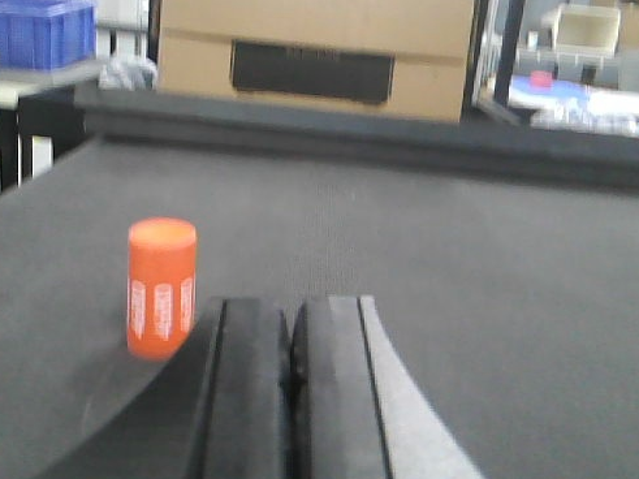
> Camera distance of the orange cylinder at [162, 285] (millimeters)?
Estimated at 408 mm.
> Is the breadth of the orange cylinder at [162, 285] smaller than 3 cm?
No
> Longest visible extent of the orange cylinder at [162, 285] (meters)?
Roughly 0.093 m.
